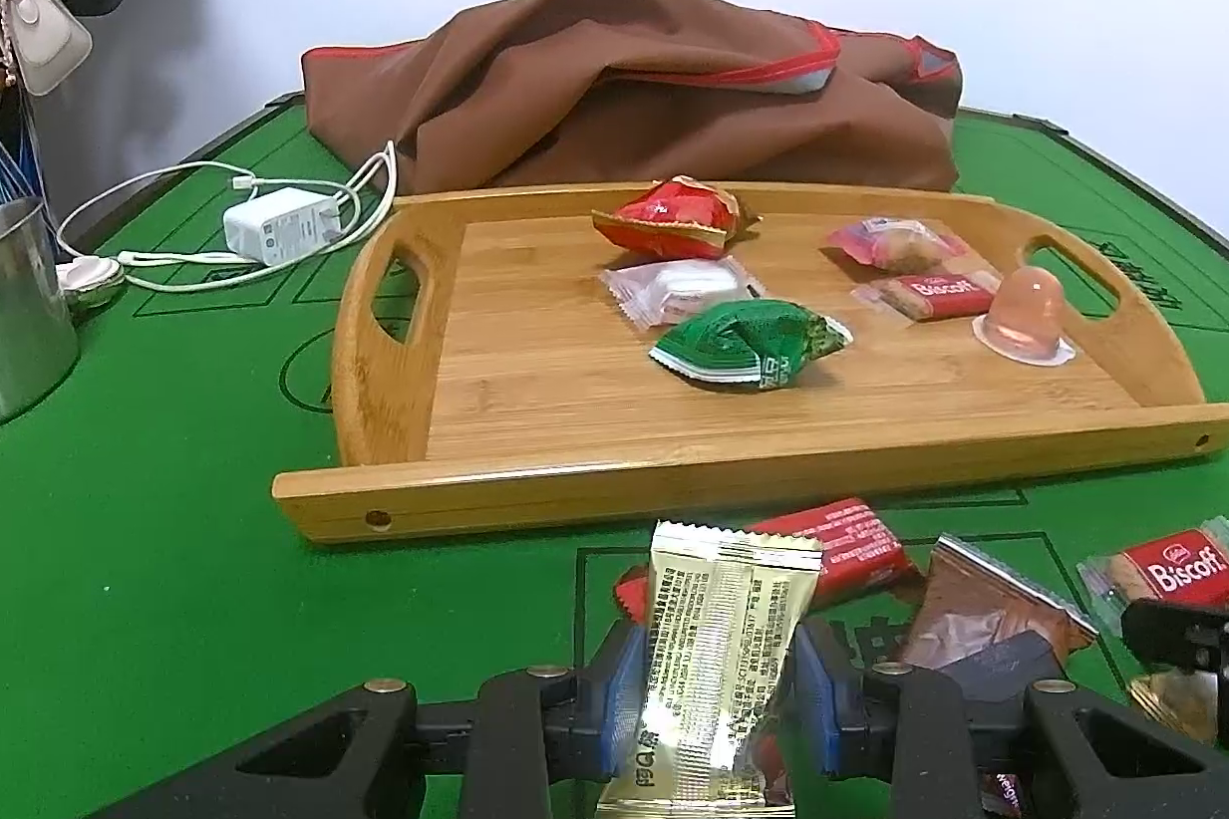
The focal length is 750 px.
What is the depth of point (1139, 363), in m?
0.31
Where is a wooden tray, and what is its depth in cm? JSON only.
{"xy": [520, 403], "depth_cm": 26.0}
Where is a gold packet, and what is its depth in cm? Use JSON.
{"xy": [731, 596], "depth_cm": 14.6}
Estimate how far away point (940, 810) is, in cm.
6.7
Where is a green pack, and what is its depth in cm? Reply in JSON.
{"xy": [759, 340], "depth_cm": 26.4}
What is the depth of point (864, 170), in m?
0.43
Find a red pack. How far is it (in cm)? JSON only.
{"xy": [864, 555], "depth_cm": 20.7}
